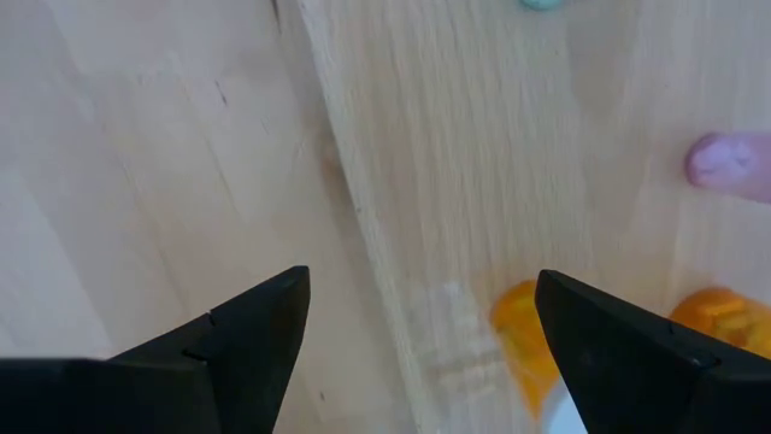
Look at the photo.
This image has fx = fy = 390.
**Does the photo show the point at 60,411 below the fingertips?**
yes

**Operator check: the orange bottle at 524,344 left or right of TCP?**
right

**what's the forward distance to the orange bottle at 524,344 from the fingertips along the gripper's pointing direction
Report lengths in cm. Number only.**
4.0

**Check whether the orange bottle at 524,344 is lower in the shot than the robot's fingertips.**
yes

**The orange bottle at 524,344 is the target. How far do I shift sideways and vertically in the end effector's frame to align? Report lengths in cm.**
right: 4.7, down: 5.0

